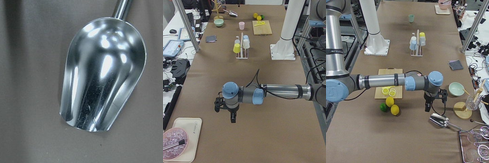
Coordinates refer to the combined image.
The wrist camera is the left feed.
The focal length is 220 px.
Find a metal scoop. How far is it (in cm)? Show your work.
Location: (102, 77)
Endpoints: (67, 52), (143, 72)
Apparent size = √((143 − 67)² + (72 − 52)²) = 79 px
Real size ≈ 10.0 cm
Depth = focal length × real size ÷ apparent size = 220 × 10.0 ÷ 79 = 27.8 cm
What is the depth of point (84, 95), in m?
0.293
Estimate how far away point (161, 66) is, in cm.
31.6
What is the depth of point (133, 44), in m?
0.274
